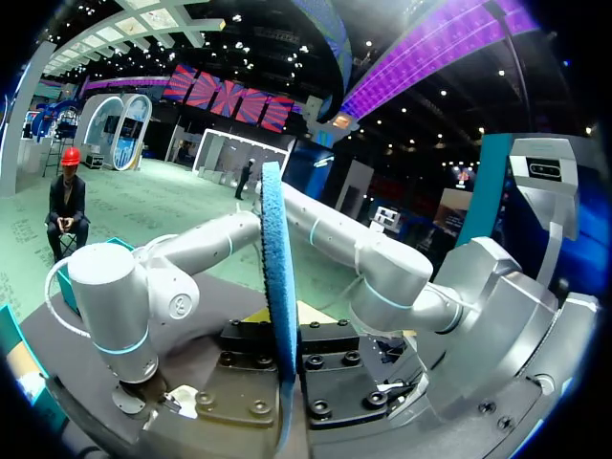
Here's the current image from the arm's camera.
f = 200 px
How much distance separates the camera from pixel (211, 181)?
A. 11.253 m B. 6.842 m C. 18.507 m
B

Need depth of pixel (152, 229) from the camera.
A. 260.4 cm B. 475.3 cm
A

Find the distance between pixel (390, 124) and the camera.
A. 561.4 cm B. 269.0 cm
A

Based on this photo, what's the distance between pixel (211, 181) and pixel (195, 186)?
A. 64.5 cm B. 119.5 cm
B

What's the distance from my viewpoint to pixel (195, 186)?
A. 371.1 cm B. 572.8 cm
B

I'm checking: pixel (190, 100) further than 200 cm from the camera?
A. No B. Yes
B

